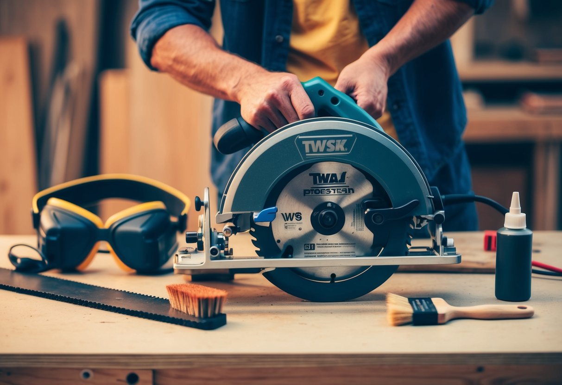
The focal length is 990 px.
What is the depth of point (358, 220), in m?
1.23
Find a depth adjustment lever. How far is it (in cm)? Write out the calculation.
Position in the image: (386, 212)
Opposite edges: (364, 215), (417, 206)
Size in pixels = √((417 - 364)² + (215 - 206)²) = 54 px
True size ≈ 6.5 cm
Depth = focal length · true size / size in pixels = 990 · 6.5 / 54 = 119.2 cm
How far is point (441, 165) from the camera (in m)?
1.59
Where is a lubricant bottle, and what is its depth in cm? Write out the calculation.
Position in the image: (514, 256)
Opposite edges: (512, 301), (516, 192)
Size in pixels = √((516 - 512)² + (301 - 192)²) = 109 px
True size ≈ 13.6 cm
Depth = focal length · true size / size in pixels = 990 · 13.6 / 109 = 123.5 cm
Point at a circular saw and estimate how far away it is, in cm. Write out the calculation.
Position in the image: (320, 206)
Opposite edges: (201, 215), (439, 197)
Size in pixels = √((439 - 201)² + (215 - 197)²) = 239 px
True size ≈ 29.5 cm
Depth = focal length · true size / size in pixels = 990 · 29.5 / 239 = 122.2 cm
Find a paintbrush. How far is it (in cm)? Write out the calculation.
Position in the image: (446, 311)
Opposite edges: (387, 308), (533, 313)
Size in pixels = √((533 - 387)² + (313 - 308)²) = 146 px
True size ≈ 17.4 cm
Depth = focal length · true size / size in pixels = 990 · 17.4 / 146 = 118.0 cm
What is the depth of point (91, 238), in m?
1.37
